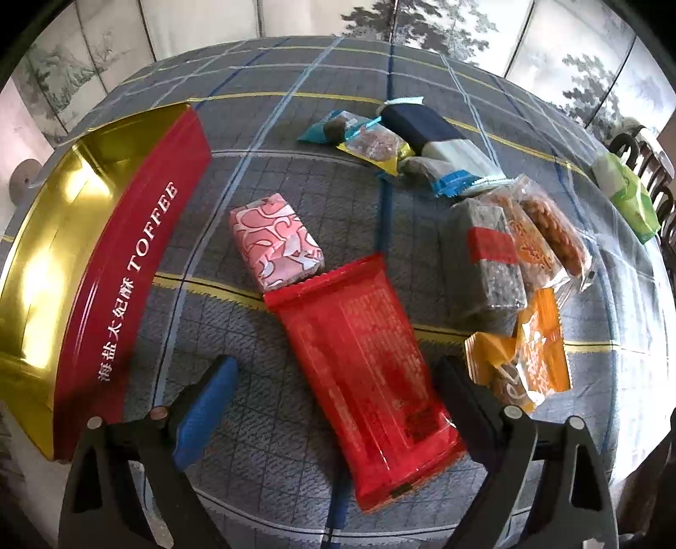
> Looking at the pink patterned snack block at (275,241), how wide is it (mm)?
33
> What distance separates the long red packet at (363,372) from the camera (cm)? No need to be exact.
10
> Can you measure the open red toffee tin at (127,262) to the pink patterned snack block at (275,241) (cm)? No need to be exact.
8
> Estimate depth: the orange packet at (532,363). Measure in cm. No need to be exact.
10
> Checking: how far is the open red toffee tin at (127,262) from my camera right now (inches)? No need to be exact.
4
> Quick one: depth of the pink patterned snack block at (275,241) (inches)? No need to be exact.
4
